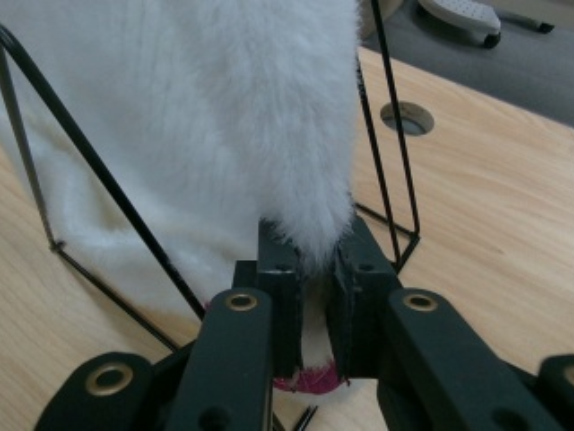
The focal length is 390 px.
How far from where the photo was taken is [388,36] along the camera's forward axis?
1.640 m

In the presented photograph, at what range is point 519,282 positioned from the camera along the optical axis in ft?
0.858

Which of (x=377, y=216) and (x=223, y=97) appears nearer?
(x=223, y=97)

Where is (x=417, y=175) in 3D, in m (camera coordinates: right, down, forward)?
(0.104, -0.032, 0.316)

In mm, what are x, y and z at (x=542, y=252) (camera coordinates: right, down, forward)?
(180, 26, 278)

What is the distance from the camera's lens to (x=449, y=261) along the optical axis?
0.879 feet

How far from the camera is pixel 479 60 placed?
5.130 ft

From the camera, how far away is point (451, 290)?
0.833 feet

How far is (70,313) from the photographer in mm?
226

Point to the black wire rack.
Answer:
[65,166]

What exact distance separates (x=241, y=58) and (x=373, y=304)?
60 millimetres

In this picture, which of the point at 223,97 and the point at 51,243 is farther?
the point at 51,243

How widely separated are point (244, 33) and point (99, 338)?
0.199 meters

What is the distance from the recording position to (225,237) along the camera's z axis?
147 mm

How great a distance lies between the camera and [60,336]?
0.217 m

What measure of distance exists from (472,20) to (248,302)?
6.071 ft

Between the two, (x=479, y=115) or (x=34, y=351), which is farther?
(x=479, y=115)

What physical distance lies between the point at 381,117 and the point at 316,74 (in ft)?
0.961
